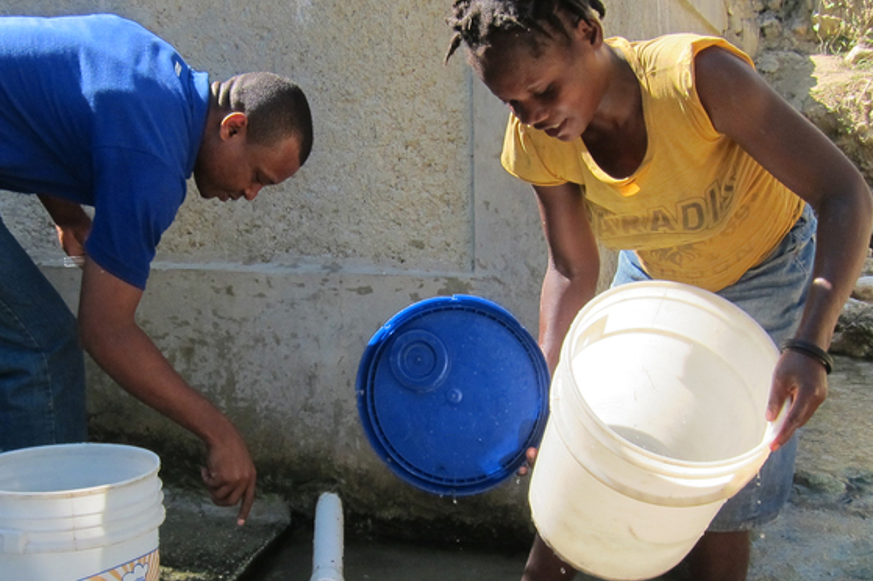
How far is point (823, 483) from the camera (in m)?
3.279
